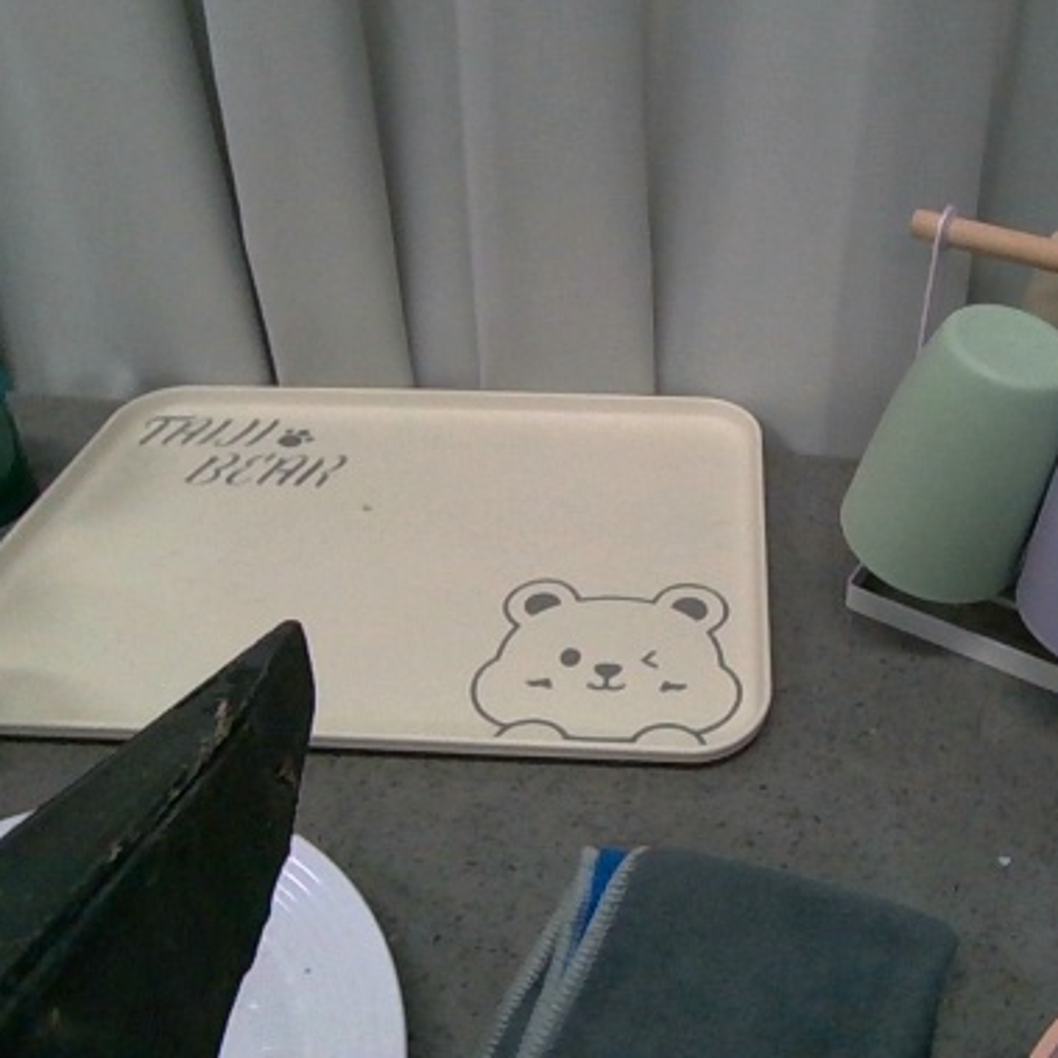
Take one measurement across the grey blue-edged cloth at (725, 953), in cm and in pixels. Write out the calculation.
Actual span ≈ 13.7 cm
Endpoints: (534, 953), (953, 953)
Span in pixels = 953 - 534 = 419 px
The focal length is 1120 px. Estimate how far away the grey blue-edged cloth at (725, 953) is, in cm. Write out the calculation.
Depth = focal length * actual span / span in pixels = 1120 * 13.7 / 419 = 36.6 cm
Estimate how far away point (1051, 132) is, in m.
0.57
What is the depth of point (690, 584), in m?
0.54
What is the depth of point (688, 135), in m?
0.57
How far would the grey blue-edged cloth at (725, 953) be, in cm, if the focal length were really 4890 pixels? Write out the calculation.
Depth = focal length * actual span / span in pixels = 4890 * 13.7 / 419 = 159.9 cm
